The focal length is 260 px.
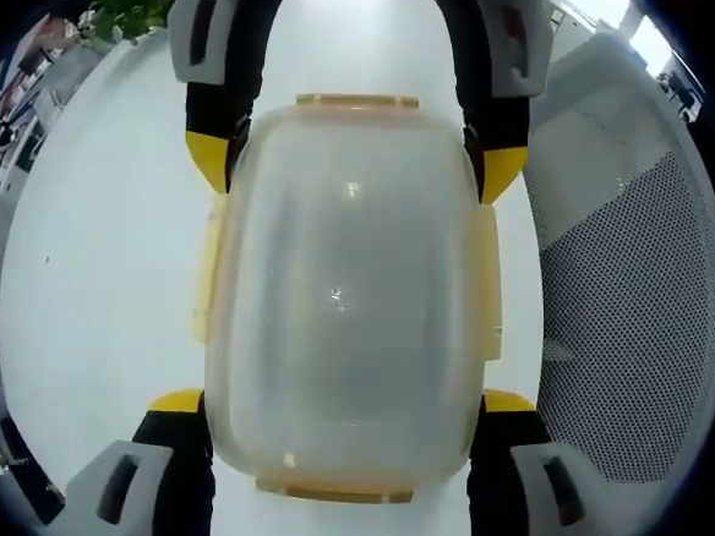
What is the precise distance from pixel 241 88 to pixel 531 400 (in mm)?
254

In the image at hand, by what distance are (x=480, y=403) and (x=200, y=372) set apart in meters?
0.175

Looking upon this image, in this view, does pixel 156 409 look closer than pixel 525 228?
Yes

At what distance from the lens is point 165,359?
151 millimetres

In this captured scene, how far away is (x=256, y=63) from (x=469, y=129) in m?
0.089

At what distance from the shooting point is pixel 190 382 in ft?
0.484

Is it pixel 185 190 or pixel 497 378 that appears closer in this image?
pixel 497 378

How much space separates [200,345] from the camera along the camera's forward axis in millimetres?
154

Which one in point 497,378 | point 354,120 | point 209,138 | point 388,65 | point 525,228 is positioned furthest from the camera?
point 388,65

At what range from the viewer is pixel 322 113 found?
110mm

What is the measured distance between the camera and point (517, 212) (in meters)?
0.179

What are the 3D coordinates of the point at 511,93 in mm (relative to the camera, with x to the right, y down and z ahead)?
(53, -61, 63)

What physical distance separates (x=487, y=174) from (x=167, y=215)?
0.766 ft

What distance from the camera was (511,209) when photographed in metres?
0.179

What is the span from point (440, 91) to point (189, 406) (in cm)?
30.6

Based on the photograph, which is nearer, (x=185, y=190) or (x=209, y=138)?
(x=209, y=138)

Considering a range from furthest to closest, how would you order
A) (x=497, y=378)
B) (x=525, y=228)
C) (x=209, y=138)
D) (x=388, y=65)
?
(x=388, y=65) → (x=525, y=228) → (x=497, y=378) → (x=209, y=138)

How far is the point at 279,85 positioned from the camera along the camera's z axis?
0.210m

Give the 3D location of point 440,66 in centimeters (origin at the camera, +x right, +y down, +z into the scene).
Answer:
(9.6, -23.3, 22.2)

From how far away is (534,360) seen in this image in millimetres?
152

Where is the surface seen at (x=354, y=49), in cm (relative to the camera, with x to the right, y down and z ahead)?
(-0.2, -25.8, 22.7)

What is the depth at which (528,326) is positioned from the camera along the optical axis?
158mm

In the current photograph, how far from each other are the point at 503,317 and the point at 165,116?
0.399 metres
